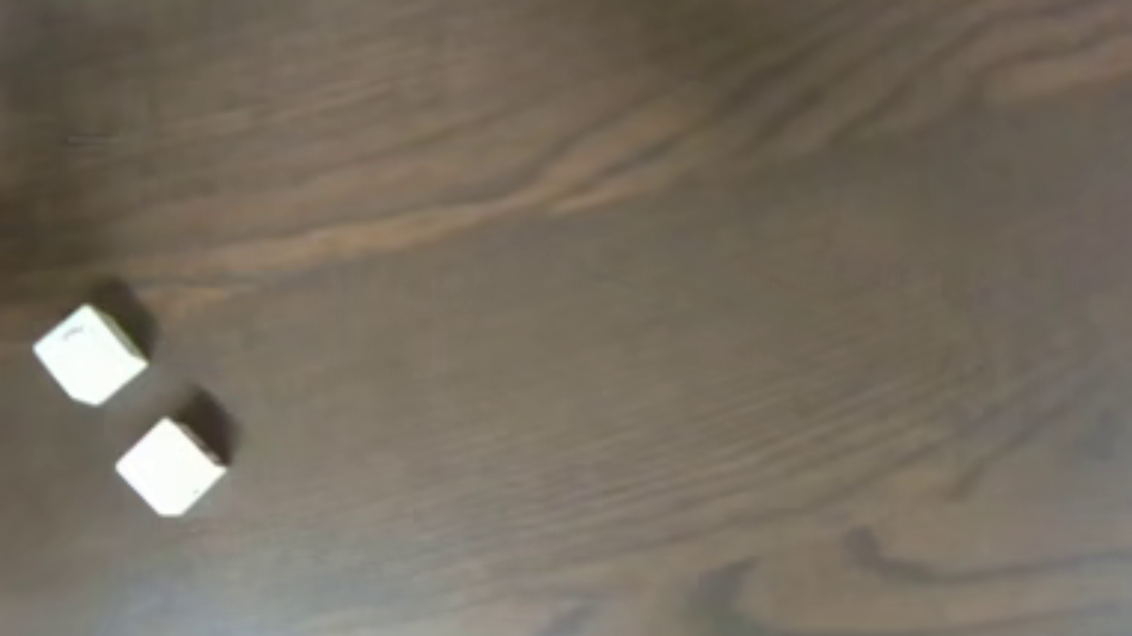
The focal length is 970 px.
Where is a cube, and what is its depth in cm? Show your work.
Pixel: (87, 352)
Edges: (62, 321), (118, 391)
Size in the image = √((118 − 62)² + (391 − 321)²) = 90 px
Physical size ≈ 3.8 cm
Depth = focal length × physical size / size in the image = 970 × 3.8 / 90 = 41.0 cm
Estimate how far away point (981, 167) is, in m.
0.47
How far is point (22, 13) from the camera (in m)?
0.46
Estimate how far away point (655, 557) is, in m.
0.44
